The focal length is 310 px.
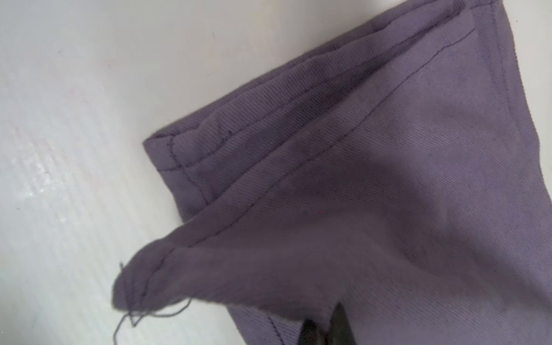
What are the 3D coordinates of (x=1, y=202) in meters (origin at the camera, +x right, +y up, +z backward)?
(-0.098, -0.009, -0.133)

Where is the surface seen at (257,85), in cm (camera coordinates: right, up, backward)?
(-0.8, 3.8, -14.5)

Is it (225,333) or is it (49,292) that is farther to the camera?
(225,333)

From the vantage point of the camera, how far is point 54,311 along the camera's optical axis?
145 millimetres

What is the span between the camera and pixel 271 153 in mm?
151

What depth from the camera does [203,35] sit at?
13.8 centimetres

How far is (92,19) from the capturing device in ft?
0.419

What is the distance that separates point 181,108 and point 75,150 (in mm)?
41

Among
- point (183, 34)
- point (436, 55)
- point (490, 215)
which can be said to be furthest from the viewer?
point (490, 215)

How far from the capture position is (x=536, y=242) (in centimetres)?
20.9

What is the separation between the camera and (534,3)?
0.597ft

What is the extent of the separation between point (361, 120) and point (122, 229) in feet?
0.383

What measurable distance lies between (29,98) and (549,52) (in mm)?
298

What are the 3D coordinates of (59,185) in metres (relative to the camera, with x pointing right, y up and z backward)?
(-0.081, -0.004, -0.136)

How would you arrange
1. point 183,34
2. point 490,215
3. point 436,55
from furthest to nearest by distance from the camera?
point 490,215
point 436,55
point 183,34

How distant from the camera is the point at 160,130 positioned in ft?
0.462

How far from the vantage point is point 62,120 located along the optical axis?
0.132 metres

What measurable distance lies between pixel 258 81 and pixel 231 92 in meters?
0.013

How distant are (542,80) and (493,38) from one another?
0.062m

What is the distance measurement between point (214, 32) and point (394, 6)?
0.314 feet

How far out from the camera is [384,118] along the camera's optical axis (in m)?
0.159

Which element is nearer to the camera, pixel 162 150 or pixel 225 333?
pixel 162 150
